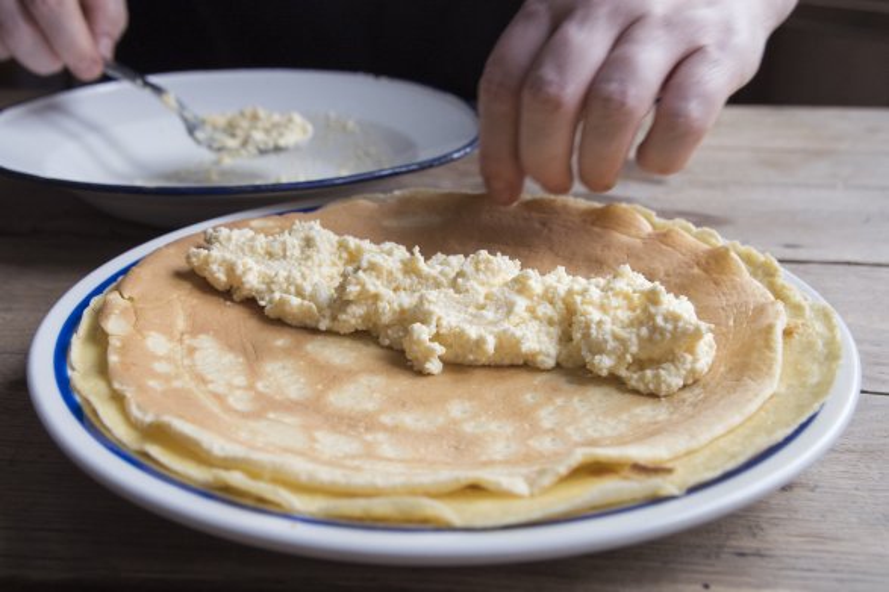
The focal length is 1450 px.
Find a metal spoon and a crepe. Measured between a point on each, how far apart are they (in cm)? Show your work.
Metal spoon: pixel (182, 111), depth ≈ 72.7 cm
Crepe: pixel (459, 415), depth ≈ 44.0 cm
Difference in the image plane ≈ 18.7 cm
Depth difference = 72.7 − 44.0 = 28.7 cm
Distance = √(difference in the image plane² + depth difference²) = √(18.7² + 28.7²) = 34.3 cm
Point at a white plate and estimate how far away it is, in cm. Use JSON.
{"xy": [397, 541], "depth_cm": 37.6}
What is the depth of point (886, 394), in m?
0.499
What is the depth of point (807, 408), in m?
0.430
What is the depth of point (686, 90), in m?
0.546
